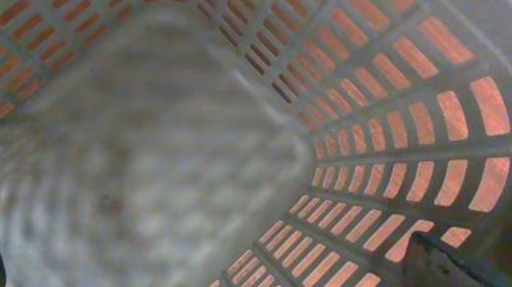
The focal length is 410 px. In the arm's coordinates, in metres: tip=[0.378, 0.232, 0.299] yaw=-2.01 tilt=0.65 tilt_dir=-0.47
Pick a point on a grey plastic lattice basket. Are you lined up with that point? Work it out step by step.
Grey plastic lattice basket: at (369, 13)
Spot straight below the gripper: (197, 211)
Gap right in the picture ~ 0.085 m
Gap up in the picture ~ 0.106 m
Picture right, in the arm's axes = (cos(yaw), sin(yaw)) = (cos(-2.01), sin(-2.01)) = (-0.425, -0.905)
Picture up, in the arm's axes = (-sin(yaw), cos(yaw)) = (0.905, -0.425)
Move = gap right * picture right + gap up * picture up = 0.085 * (-0.425, -0.905) + 0.106 * (0.905, -0.425) = (0.060, -0.122) m
Goal = tip + move = (0.378, 0.232) + (0.060, -0.122) = (0.438, 0.110) m
Length of the move = sqrt(0.060**2 + (-0.122)**2) = 0.136 m
Lined up (within 0.02 m)? 0.136 >= 0.02, so no
